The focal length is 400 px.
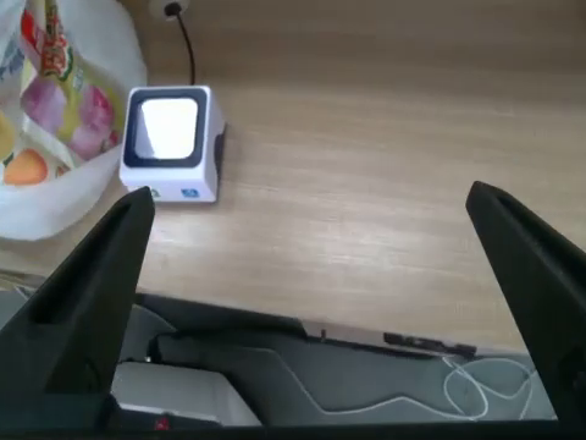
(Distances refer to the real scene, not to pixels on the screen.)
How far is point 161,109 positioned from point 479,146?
1.141ft

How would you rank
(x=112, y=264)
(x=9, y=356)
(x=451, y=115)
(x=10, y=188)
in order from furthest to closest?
(x=451, y=115)
(x=10, y=188)
(x=112, y=264)
(x=9, y=356)

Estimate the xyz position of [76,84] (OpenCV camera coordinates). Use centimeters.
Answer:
(-22.0, -13.7, 39.3)

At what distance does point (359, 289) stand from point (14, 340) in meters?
0.349

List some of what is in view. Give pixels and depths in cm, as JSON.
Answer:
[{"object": "scanner", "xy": [170, 141], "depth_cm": 40.6}]

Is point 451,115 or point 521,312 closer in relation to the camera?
point 521,312

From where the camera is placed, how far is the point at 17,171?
1.205 feet

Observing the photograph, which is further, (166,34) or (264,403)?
(264,403)

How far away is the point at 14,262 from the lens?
41.2 cm

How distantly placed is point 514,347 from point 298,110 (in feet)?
1.088

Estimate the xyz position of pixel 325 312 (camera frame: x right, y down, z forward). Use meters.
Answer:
(0.031, 0.089, 0.389)

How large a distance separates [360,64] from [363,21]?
2.81 inches

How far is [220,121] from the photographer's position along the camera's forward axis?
44.8cm

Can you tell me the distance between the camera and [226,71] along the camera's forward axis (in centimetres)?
49.5

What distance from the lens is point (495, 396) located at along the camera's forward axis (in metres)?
1.080

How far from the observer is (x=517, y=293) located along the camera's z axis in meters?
0.100

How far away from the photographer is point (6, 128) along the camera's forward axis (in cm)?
35.5

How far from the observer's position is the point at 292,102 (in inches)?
18.66
